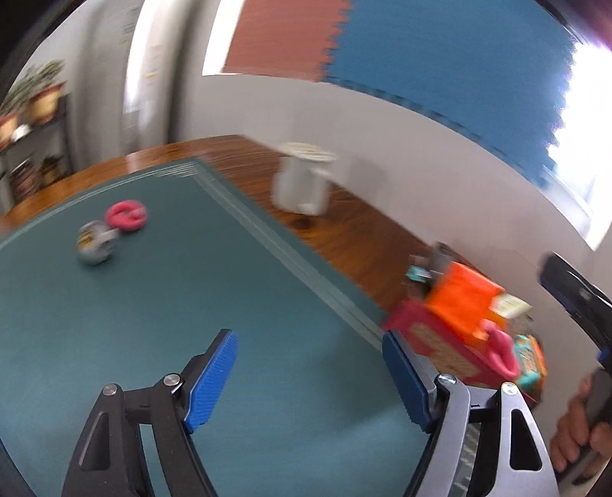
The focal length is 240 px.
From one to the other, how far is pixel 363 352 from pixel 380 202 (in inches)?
13.54

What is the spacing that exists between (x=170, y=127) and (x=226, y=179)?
1114 millimetres

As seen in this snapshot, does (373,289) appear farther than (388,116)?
No

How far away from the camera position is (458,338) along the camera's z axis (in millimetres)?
180

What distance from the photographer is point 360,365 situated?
211 millimetres

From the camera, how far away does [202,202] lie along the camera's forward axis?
343mm

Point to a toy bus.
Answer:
(530, 359)

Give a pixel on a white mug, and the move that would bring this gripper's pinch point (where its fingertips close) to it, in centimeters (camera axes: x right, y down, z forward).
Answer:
(302, 180), offset (-0.8, -16.7, 20.4)

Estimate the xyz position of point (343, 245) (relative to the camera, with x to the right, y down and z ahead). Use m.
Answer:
(0.052, -0.034, 0.349)

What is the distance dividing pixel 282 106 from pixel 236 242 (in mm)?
476

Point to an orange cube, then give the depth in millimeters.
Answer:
[463, 302], 169 millimeters

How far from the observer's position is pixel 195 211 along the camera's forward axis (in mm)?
322

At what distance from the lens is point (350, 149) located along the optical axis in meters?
0.459

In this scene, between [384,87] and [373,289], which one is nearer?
[373,289]

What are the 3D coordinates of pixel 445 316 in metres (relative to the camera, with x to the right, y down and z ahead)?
(0.116, 0.041, 0.174)

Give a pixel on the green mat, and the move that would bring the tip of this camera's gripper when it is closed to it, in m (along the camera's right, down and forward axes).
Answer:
(191, 306), offset (-0.117, 0.003, 0.083)

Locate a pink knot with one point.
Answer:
(501, 352)

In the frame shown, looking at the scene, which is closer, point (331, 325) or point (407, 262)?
point (331, 325)

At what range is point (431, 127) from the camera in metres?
0.322

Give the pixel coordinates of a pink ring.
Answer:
(126, 216)

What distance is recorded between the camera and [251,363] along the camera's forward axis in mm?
190

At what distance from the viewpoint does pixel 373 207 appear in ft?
1.561

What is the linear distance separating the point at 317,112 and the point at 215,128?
1.794 feet
